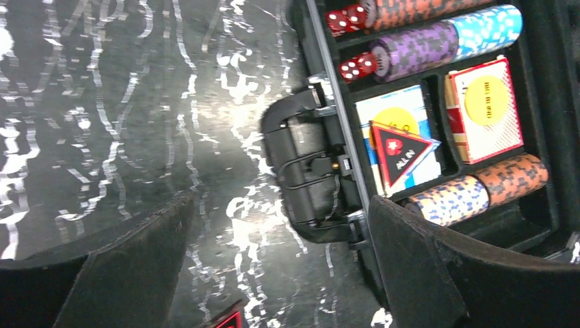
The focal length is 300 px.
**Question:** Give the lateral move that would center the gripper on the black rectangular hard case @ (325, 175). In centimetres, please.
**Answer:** 3.9 to the right

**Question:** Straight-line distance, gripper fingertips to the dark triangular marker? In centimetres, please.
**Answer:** 15.9

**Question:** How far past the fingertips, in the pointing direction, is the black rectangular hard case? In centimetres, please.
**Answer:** 8.5

